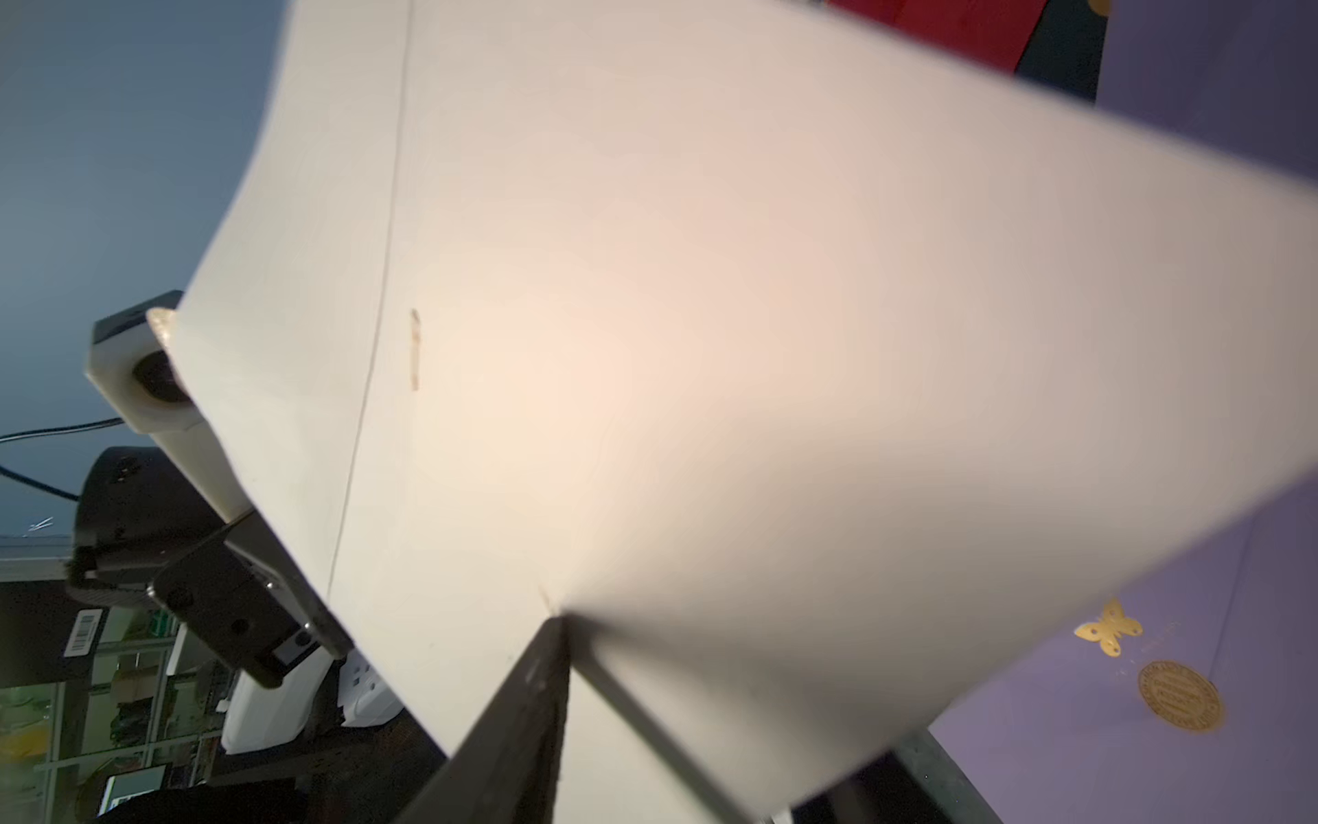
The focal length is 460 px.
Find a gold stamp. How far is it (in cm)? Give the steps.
Location: (1178, 693)
Edge pixels: (1166, 720), (1195, 671)
Apparent size = sqrt((1195 - 1166)**2 + (720 - 671)**2) = 57 px
Actual size ~ 2.4 cm
Depth = focal length * actual size / apparent size = 460 * 2.4 / 57 = 19.4 cm
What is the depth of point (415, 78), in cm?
7.3
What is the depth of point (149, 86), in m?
0.40
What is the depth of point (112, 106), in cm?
39.5
